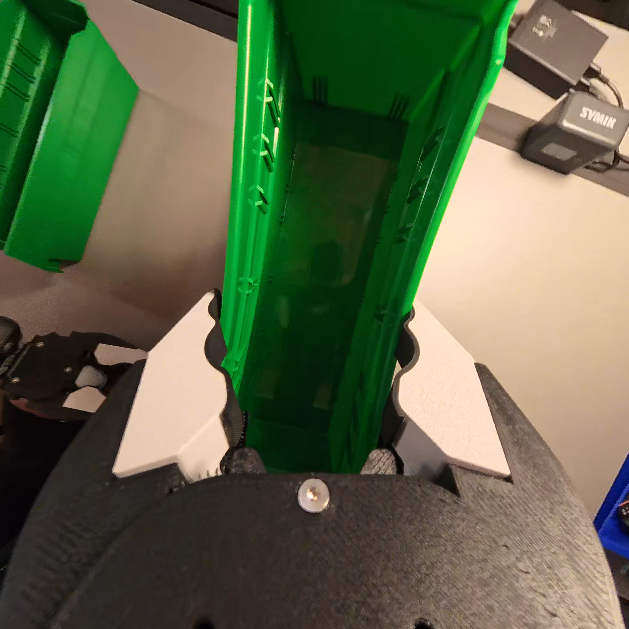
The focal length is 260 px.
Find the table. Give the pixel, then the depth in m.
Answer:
(510, 272), 0.361 m

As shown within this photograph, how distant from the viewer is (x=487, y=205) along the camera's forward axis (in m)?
0.36

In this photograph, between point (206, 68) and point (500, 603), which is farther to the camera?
point (206, 68)

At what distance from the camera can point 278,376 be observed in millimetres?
226

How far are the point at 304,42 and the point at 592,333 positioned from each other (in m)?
0.47

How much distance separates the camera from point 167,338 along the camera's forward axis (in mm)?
94

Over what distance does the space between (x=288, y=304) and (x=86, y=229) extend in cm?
36.9

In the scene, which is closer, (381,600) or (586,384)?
(381,600)

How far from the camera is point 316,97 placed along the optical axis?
17.9cm

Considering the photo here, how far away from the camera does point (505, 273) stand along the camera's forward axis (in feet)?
1.18

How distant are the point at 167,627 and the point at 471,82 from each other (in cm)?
17.9

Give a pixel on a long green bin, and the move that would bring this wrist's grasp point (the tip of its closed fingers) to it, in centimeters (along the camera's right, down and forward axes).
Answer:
(340, 170), offset (2.0, -9.0, 3.8)

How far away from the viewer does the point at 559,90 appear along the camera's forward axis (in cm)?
33.7

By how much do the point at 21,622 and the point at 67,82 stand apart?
452 millimetres

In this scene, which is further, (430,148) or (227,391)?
(430,148)

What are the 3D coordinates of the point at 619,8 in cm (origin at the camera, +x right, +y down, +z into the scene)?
(127.1, -127.5, 109.8)

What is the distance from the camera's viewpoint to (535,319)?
1.184 ft

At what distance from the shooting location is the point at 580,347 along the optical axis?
1.177 ft

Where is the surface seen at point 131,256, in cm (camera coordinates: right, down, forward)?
(-27.0, -8.6, 38.9)
